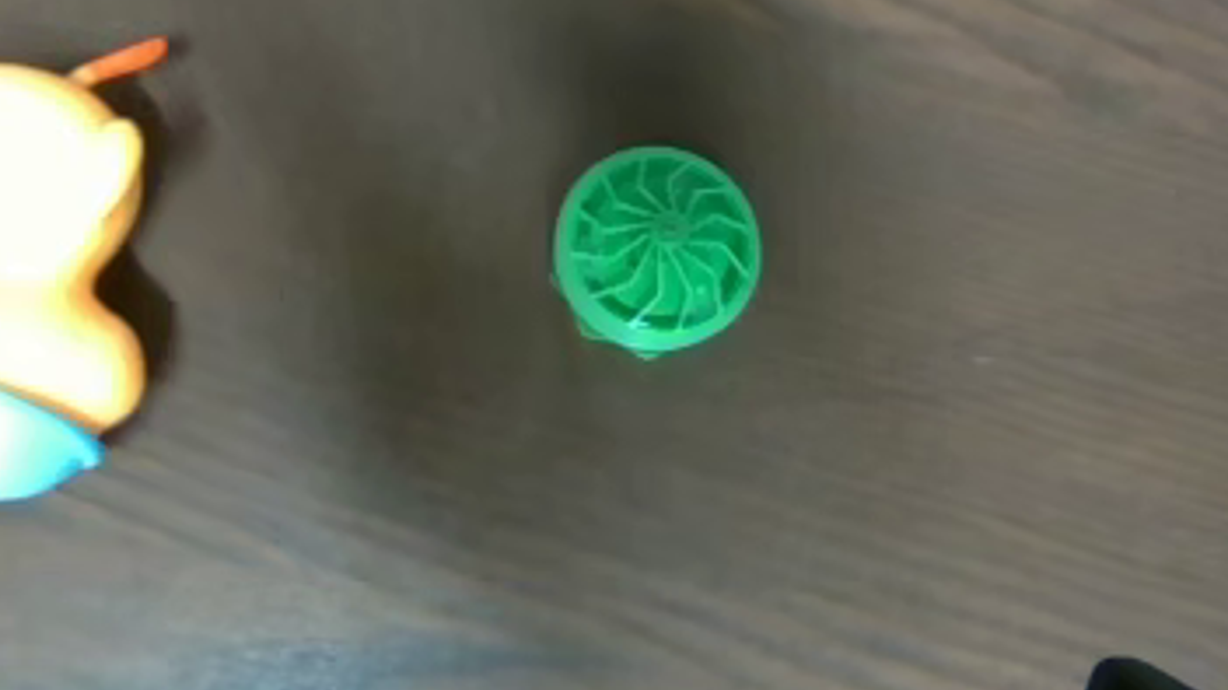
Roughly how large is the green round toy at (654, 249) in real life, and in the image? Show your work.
Actual size ~ 5.1 cm
Endpoints: (564, 295), (746, 204)
Size in pixels = sqrt((746 - 564)**2 + (295 - 204)**2) = 203 px
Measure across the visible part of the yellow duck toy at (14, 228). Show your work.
Actual size ~ 9.9 cm
Endpoints: (0, 499), (23, 69)
Size in pixels = sqrt((23 - 0)**2 + (499 - 69)**2) = 431 px
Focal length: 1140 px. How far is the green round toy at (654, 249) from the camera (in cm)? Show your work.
Depth = focal length * actual size / size in pixels = 1140 * 5.1 / 203 = 28.6 cm
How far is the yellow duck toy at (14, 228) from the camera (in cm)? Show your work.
Depth = focal length * actual size / size in pixels = 1140 * 9.9 / 431 = 26.2 cm
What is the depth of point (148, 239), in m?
0.299
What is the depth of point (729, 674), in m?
0.286
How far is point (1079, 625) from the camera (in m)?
0.295
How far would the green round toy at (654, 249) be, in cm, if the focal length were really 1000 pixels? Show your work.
Depth = focal length * actual size / size in pixels = 1000 * 5.1 / 203 = 25.1 cm
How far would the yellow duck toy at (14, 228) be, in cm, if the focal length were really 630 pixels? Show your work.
Depth = focal length * actual size / size in pixels = 630 * 9.9 / 431 = 14.5 cm
